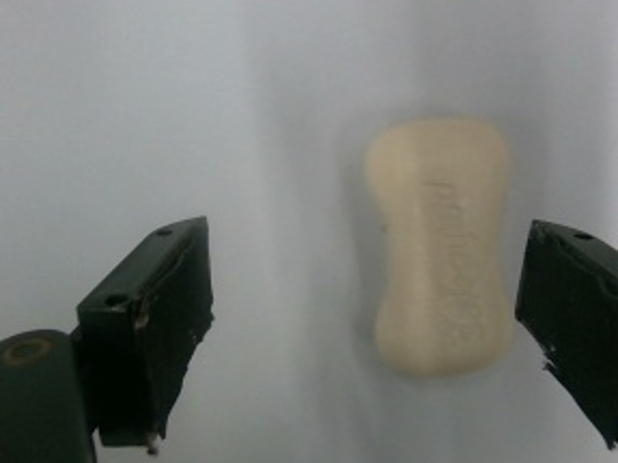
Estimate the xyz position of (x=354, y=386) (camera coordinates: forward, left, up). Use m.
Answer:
(0.196, -0.019, -0.065)

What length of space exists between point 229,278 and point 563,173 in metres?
0.14

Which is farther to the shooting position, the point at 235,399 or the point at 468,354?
the point at 235,399

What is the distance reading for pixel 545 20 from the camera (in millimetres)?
172

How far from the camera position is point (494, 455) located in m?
0.21

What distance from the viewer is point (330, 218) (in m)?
0.18

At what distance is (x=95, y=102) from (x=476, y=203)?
0.14 metres

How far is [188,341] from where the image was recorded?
0.09m

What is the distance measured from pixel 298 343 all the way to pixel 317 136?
0.08 meters

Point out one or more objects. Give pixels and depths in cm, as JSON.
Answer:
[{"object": "soap", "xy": [444, 248], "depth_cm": 15.2}]

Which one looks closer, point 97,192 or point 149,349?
point 149,349

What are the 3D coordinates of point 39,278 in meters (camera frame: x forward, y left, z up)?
(0.180, 0.103, -0.018)

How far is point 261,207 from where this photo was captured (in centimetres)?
17.9

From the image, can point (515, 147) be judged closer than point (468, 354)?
No

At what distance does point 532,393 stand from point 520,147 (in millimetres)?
106

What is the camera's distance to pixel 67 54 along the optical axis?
16.5cm

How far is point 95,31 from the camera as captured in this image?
0.538ft

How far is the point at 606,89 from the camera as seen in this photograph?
7.02 inches
